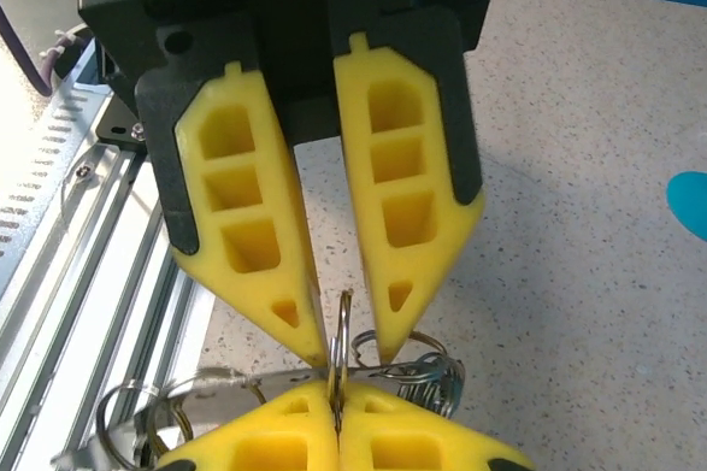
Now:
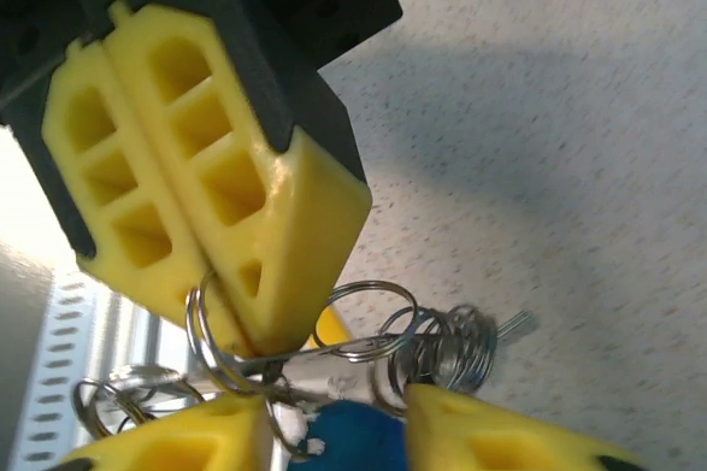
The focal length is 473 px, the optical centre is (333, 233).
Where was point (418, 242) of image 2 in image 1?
[358, 292]
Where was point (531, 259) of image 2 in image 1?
[449, 338]
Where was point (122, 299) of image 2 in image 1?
[54, 253]
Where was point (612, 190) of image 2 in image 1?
[528, 301]
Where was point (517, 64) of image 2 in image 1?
[484, 166]
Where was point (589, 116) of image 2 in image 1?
[528, 232]
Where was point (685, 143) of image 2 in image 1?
[592, 281]
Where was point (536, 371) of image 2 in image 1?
hidden
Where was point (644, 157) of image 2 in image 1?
[560, 281]
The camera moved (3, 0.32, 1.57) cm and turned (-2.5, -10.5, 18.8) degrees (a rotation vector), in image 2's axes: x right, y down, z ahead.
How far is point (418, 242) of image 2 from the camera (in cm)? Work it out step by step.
In image 1: (358, 292)
Lens distortion: small
Without the rotation = (358, 292) rotated by (2.5, 10.5, -18.8) degrees = (460, 247)
Parallax in x = 460 - 418 = 42 px
Pixels from centre = 460 - 333 = 127 px
Depth = (focal length * move right - pixels from centre * move ahead) / parallax = (473 * 3 - 127 * 1.57) / 42 = (1419 - 199.39) / 42 = 1219.61 / 42 = 29.0 cm
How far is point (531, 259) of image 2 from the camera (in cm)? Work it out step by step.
In image 1: (449, 338)
Lens distortion: small
Without the rotation = (449, 338) rotated by (2.5, 10.5, -18.8) degrees = (571, 263)
Parallax in x = 571 - 531 = 40 px
Pixels from centre = 571 - 333 = 238 px
Depth = (focal length * move right - pixels from centre * move ahead) / parallax = (473 * 3 - 238 * 1.57) / 40 = (1419 - 373.66) / 40 = 1045.34 / 40 = 26.1 cm
